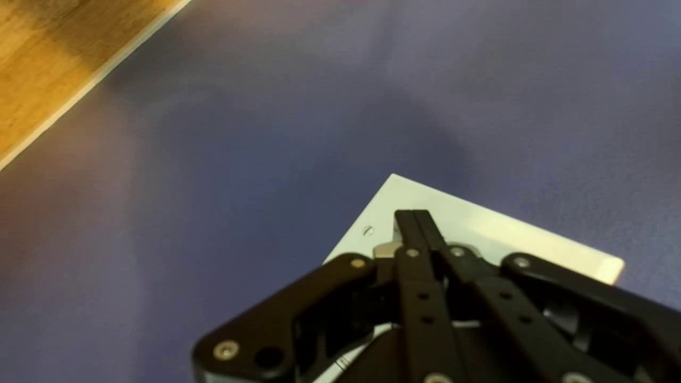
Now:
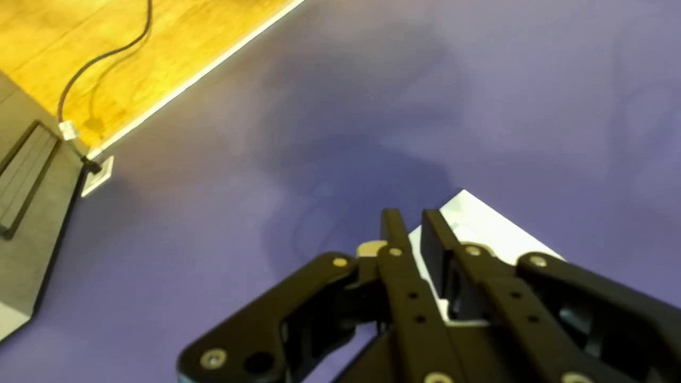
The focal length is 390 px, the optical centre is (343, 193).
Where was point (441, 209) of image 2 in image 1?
[369, 204]
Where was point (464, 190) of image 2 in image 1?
[393, 174]
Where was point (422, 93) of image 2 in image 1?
[316, 73]
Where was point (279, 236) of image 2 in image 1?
[152, 294]
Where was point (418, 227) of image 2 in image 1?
[342, 236]
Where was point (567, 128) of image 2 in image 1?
[502, 67]
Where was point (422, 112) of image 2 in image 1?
[320, 93]
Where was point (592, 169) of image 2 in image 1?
[552, 106]
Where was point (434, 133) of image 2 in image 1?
[339, 112]
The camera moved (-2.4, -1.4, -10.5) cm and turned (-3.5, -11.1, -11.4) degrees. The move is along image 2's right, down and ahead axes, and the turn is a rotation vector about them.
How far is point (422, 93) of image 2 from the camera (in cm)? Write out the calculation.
Match in image 1: (316, 73)
Lens distortion: small
With the camera's turn undone = (316, 73) rotated by (3.5, 11.1, 11.4) degrees = (419, 49)
Shift in y = 49 − 93 = -44 px
Pixels from centre = 49 − 193 = -144 px
Depth = (focal length × move down − pixels from centre × move ahead) ÷ shift = (390 × (-1.4) − (-144) × (-10.5)) ÷ (-44) = (-546 − 1512) ÷ (-44) = -2058 ÷ (-44) = 46.8 cm
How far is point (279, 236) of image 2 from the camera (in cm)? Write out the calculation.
Match in image 1: (152, 294)
Lens distortion: small
With the camera's turn undone = (152, 294) rotated by (3.5, 11.1, 11.4) degrees = (227, 233)
Shift in x = 227 − 279 = -52 px
Pixels from centre = 227 − 343 = -116 px
Depth = (focal length × move right − pixels from centre × move ahead) ÷ shift = (390 × (-2.4) − (-116) × (-10.5)) ÷ (-52) = (-936 − 1218) ÷ (-52) = -2154 ÷ (-52) = 41.4 cm
